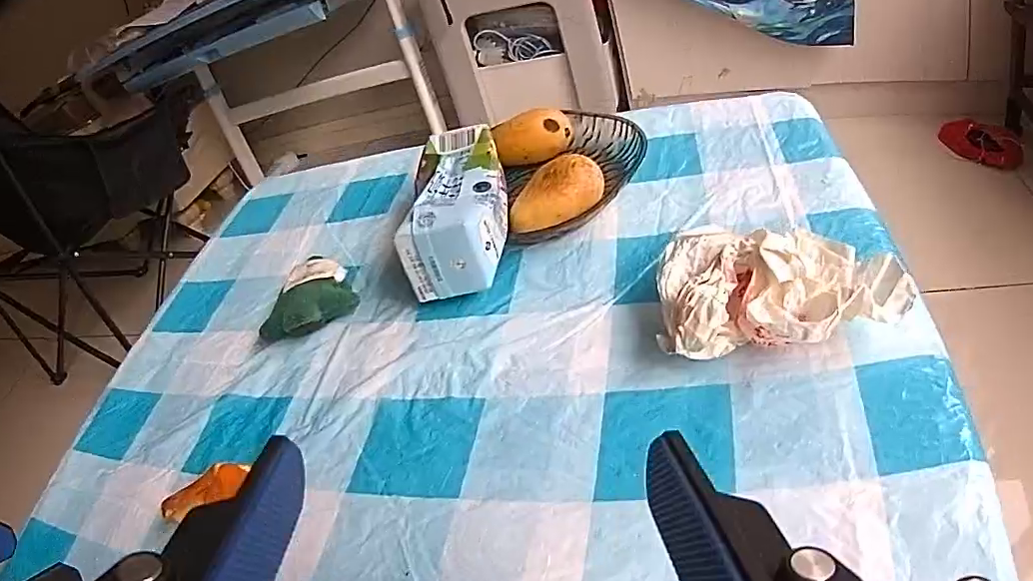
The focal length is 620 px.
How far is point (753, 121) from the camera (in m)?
0.389
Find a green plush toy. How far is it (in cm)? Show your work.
Position in the image: (317, 291)
Edges: (268, 316), (346, 276)
Size in the image = √((346 − 268)² + (316 − 276)²) = 88 px
Physical size ≈ 5.3 cm
Depth = focal length × physical size ÷ size in the image = 620 × 5.3 ÷ 88 = 37.3 cm
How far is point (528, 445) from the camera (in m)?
0.252
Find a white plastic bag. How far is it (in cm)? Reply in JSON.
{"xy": [766, 287], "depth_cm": 23.9}
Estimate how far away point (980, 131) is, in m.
0.908
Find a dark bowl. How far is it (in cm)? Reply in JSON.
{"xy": [605, 138], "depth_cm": 40.6}
